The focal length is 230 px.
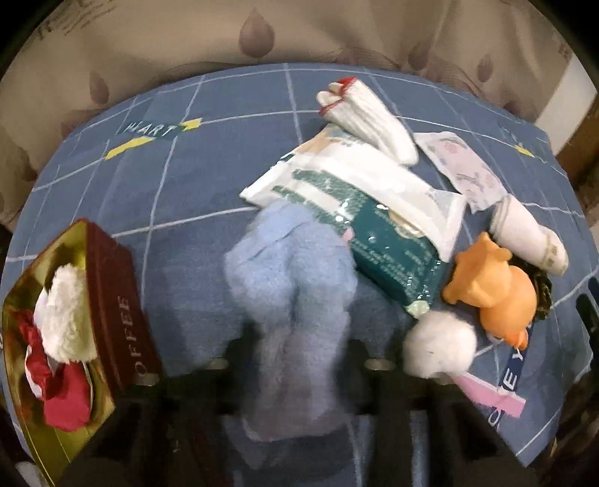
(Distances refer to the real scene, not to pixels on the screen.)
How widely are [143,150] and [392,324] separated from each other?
27.8cm

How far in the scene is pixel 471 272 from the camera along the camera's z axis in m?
0.106

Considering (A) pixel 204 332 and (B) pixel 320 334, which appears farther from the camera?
(A) pixel 204 332

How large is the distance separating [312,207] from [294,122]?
0.410 ft

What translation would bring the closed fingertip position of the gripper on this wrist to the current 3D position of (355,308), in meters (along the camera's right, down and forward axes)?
(0.035, -0.006, -0.005)

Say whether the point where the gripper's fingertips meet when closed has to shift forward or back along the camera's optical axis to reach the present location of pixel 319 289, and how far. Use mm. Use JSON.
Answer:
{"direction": "back", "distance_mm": 37}

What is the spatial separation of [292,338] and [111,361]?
0.088 meters

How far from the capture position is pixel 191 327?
0.402 feet

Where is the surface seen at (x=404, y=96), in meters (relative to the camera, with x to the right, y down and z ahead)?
(0.150, -0.223, 0.231)

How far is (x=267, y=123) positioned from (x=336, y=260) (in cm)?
16.7

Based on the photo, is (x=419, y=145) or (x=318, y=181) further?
(x=419, y=145)

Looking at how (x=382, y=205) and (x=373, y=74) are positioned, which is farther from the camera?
(x=373, y=74)

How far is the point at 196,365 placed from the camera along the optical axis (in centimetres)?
11.4

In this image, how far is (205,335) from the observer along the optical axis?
121 mm

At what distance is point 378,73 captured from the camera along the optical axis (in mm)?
255

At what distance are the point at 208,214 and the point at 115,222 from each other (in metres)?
0.094

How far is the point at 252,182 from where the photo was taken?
0.538ft

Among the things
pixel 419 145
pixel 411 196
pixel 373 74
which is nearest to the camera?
pixel 411 196

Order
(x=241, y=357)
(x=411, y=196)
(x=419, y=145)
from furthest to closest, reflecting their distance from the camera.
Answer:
(x=419, y=145) > (x=411, y=196) > (x=241, y=357)

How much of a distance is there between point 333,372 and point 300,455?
2.51 inches

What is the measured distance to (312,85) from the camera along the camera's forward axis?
226mm

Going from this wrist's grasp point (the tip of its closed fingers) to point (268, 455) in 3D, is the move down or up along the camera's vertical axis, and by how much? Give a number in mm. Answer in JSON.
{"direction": "down", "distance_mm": 74}

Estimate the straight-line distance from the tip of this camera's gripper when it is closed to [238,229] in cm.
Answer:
6.8

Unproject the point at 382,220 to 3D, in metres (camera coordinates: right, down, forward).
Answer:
(0.047, -0.021, 0.116)

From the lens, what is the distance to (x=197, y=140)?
0.187 metres

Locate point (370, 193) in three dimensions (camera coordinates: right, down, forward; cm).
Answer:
(4.1, -3.5, 11.7)

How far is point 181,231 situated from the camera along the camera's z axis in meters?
0.148
